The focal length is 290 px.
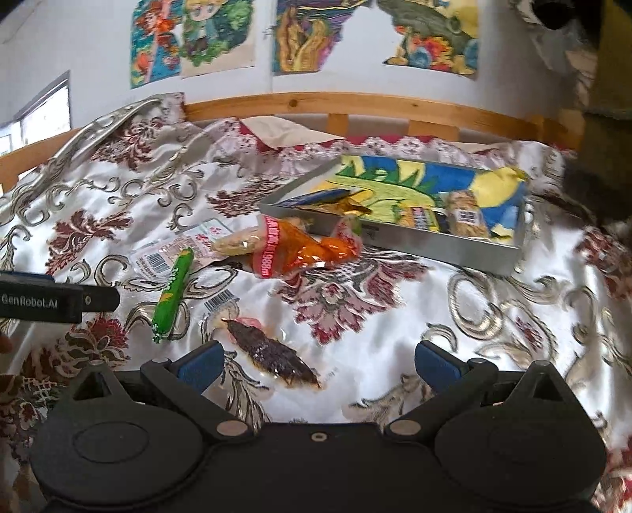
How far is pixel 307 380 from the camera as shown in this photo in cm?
18.8

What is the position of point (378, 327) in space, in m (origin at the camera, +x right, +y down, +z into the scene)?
(0.046, 0.042, 0.223)

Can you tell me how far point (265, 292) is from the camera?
0.858 ft

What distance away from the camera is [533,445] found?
41 mm

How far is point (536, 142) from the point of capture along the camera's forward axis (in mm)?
391

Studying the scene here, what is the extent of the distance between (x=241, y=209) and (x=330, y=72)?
0.450m

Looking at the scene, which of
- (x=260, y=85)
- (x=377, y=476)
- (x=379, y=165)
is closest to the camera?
(x=377, y=476)

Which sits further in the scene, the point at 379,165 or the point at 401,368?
the point at 379,165

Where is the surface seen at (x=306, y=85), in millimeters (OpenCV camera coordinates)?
(-32, -477, 645)

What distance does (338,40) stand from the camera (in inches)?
22.17

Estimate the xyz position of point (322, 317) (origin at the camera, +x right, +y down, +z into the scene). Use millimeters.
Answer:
(3, 35, 232)

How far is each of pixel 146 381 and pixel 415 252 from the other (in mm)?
280

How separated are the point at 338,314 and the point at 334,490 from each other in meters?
0.193

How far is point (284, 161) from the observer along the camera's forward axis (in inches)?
24.43

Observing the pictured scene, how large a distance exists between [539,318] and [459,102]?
1.931 ft

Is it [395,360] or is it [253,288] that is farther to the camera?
[253,288]

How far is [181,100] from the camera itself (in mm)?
647

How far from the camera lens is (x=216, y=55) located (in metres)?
0.633

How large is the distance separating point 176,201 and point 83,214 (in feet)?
0.556

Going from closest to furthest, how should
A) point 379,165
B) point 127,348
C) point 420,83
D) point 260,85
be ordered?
1. point 127,348
2. point 379,165
3. point 420,83
4. point 260,85

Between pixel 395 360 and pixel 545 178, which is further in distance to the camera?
pixel 545 178

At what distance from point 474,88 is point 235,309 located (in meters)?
0.720

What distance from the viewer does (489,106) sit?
54.9cm
